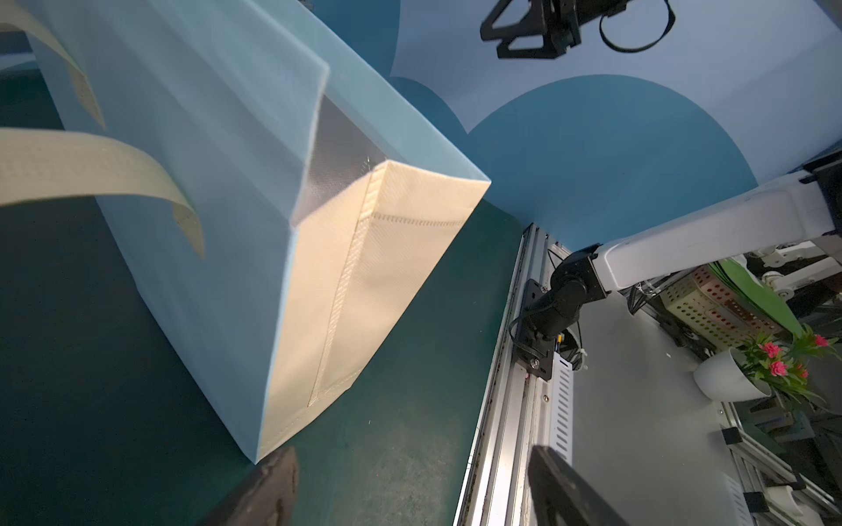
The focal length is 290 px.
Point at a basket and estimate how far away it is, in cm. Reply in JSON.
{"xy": [717, 313], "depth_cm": 66.6}
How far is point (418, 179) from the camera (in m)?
0.108
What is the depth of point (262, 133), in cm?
8.3
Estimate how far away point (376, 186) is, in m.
0.097
